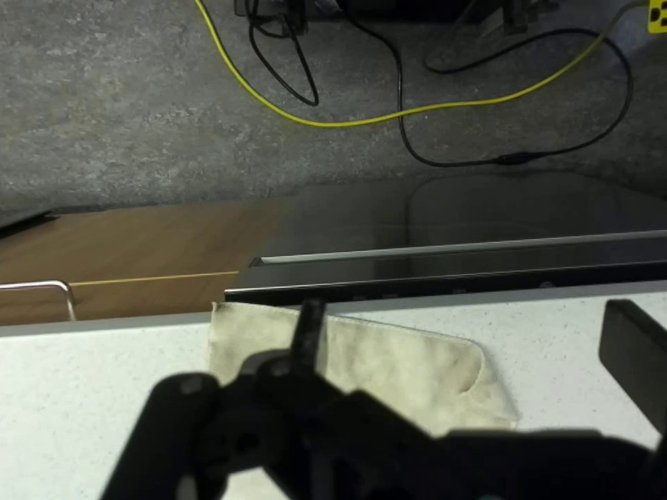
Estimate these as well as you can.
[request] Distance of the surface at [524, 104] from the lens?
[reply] Estimated at 120.3 centimeters.
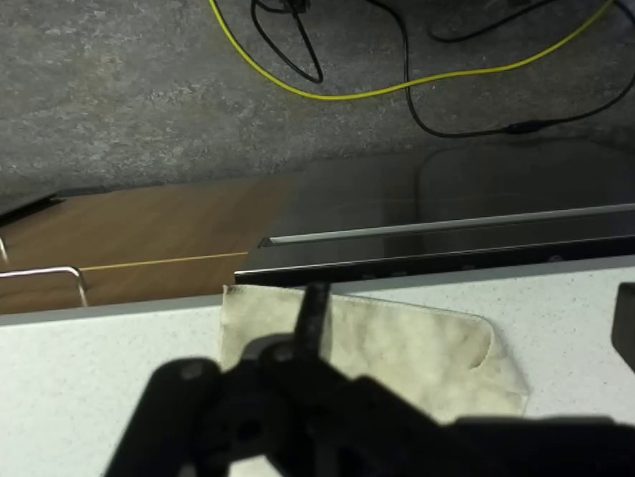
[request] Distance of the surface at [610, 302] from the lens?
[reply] Estimated at 43.7 centimeters.
